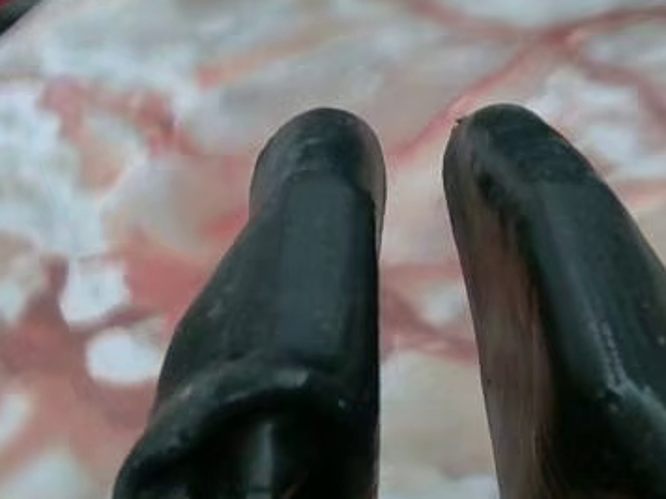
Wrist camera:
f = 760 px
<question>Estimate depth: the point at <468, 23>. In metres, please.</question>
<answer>The point at <468, 23> sits about 0.375 metres away.</answer>
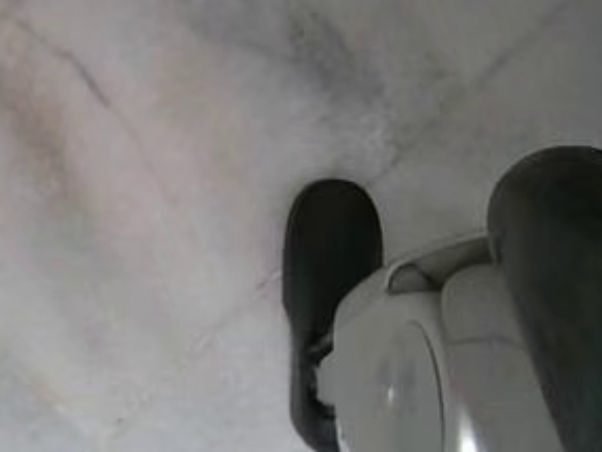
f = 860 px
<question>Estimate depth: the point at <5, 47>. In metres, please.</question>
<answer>The point at <5, 47> sits about 0.589 metres away.</answer>
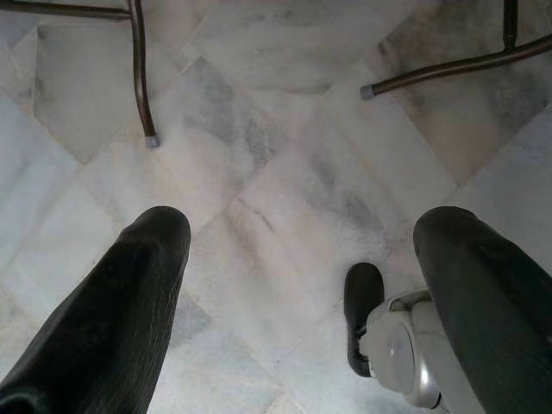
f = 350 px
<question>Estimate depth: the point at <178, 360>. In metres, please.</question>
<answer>The point at <178, 360> sits about 0.634 metres away.</answer>
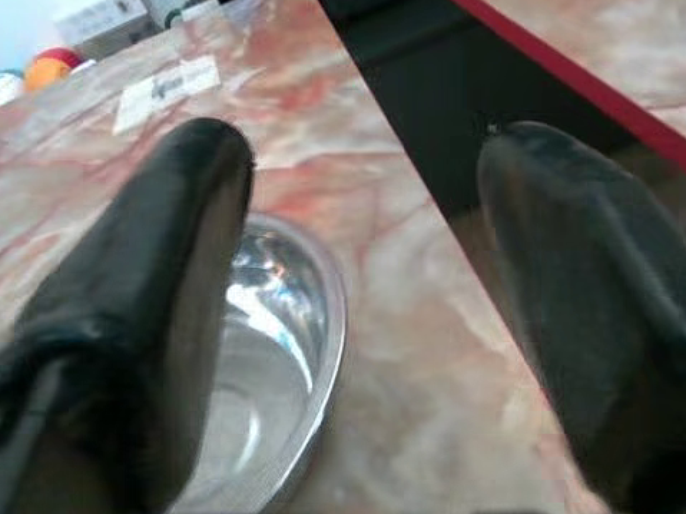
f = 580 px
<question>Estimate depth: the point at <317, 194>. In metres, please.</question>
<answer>The point at <317, 194> sits about 0.306 metres away.</answer>
